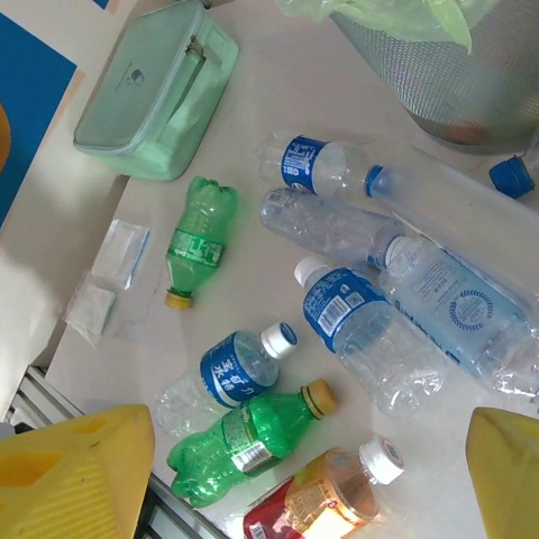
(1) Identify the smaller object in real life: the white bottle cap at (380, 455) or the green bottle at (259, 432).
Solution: The white bottle cap
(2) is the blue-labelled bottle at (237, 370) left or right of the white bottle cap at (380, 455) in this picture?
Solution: Left
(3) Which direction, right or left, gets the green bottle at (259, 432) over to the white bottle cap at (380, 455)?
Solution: Right
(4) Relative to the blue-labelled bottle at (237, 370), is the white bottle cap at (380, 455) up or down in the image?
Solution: Down
